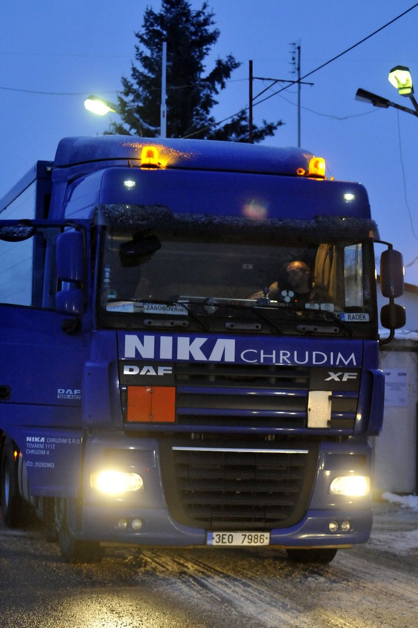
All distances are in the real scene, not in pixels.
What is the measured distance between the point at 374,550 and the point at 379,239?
11.0ft

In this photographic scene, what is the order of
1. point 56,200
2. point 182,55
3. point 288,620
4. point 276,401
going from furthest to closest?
1. point 182,55
2. point 56,200
3. point 276,401
4. point 288,620

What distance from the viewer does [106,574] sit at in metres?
8.05

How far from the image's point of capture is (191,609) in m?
6.73

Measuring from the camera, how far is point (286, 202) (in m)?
8.13

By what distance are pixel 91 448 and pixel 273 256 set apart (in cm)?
212

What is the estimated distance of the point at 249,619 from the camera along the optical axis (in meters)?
6.50

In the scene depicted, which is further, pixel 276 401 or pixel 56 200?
pixel 56 200

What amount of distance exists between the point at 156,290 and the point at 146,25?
43.6 metres

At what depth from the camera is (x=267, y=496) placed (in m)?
7.68

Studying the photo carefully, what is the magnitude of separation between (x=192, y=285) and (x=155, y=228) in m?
0.55

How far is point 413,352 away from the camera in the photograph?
14.6 meters

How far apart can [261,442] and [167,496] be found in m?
0.86

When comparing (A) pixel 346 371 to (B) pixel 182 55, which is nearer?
(A) pixel 346 371

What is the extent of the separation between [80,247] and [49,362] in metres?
1.06

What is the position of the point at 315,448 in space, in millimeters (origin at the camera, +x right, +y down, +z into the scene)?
(852, 1081, 7838)

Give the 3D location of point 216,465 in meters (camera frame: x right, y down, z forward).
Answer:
(0.06, 1.18, 7.59)

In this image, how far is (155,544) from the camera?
7.47 m

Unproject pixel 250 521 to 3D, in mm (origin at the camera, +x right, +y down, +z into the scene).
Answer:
(323, 1622, 7642)

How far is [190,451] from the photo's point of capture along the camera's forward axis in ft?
24.8

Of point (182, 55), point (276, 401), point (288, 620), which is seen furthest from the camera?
point (182, 55)

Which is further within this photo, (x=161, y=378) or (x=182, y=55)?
(x=182, y=55)

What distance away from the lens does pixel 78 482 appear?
303 inches
